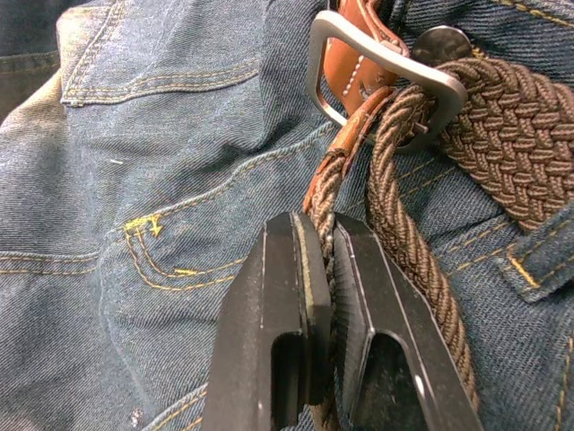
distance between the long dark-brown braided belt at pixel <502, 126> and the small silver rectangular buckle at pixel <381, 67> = 3 cm
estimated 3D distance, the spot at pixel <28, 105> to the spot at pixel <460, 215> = 21 cm
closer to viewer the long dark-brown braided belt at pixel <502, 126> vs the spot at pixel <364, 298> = the spot at pixel <364, 298>
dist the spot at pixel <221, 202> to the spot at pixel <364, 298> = 7 cm
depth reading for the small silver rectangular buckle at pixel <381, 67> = 9 cm
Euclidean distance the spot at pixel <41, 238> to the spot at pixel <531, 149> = 18 cm
